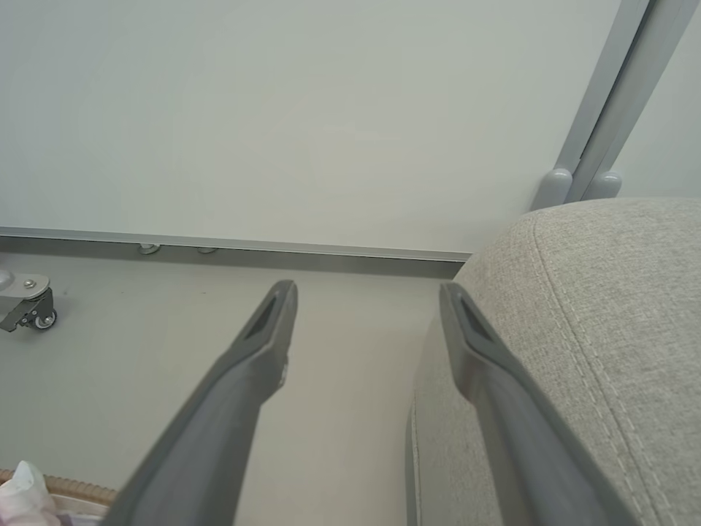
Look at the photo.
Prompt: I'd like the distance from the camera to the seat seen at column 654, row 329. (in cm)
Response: roughly 14.9 cm

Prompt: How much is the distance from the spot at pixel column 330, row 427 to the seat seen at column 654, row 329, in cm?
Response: roughly 38.0 cm

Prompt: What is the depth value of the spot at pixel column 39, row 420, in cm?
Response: roughly 44.2 cm

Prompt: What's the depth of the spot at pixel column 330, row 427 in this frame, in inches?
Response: roughly 17.6 in

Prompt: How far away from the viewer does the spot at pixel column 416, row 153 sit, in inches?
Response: roughly 18.8 in

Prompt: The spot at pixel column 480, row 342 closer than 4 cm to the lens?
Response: no

